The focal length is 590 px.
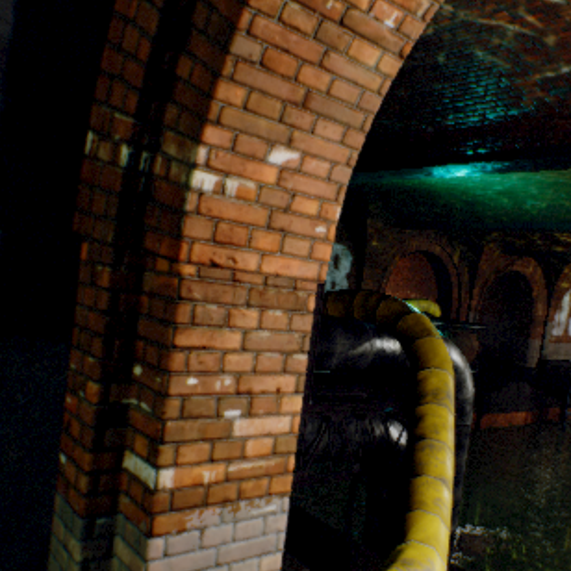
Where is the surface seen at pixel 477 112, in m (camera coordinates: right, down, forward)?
(2.18, -1.94, 6.53)

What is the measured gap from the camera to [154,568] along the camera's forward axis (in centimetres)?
240

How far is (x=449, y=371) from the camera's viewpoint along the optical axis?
18.5 feet

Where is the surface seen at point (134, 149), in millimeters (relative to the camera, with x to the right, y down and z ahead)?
(-551, -513, 2454)

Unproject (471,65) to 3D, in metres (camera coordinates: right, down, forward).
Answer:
(1.83, -2.11, 5.65)

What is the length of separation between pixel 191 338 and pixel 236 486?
2.28 feet

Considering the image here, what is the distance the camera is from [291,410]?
107 inches

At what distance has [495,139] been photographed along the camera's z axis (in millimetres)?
6980

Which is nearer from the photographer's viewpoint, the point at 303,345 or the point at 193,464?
the point at 193,464

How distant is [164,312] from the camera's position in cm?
245

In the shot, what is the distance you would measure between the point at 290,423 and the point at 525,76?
449 centimetres

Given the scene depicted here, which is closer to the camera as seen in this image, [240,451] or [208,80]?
[208,80]

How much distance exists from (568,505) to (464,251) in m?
8.96

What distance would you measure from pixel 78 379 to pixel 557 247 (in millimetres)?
16480

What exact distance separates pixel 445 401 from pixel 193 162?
3.78 m

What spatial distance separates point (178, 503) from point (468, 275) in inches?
713

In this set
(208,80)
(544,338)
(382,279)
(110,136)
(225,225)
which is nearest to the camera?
(208,80)

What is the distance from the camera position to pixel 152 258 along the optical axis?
102 inches

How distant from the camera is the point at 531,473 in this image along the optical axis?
19168mm

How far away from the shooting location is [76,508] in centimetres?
258

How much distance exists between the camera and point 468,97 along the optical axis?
20.7 feet

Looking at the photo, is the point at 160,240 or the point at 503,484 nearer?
the point at 160,240

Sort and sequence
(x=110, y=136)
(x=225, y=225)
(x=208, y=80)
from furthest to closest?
(x=110, y=136) > (x=225, y=225) > (x=208, y=80)
